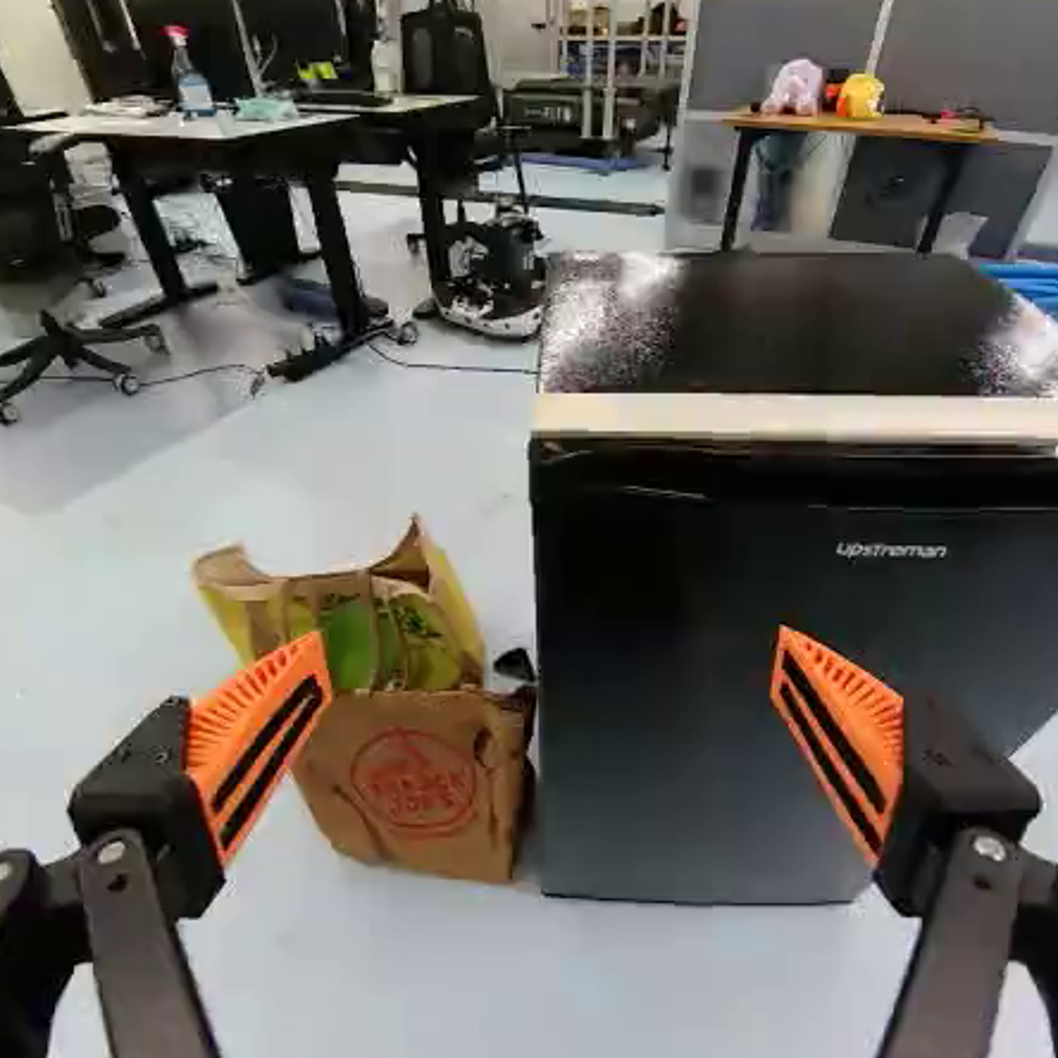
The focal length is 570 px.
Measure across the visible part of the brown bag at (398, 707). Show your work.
True size ≈ 52.9 cm
Endpoints: (333, 575), (485, 880)
Apparent size = √((485 − 333)² + (880 − 575)²) = 341 px
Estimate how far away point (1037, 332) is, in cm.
46.8
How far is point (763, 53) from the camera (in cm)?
248.2
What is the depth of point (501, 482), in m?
1.633
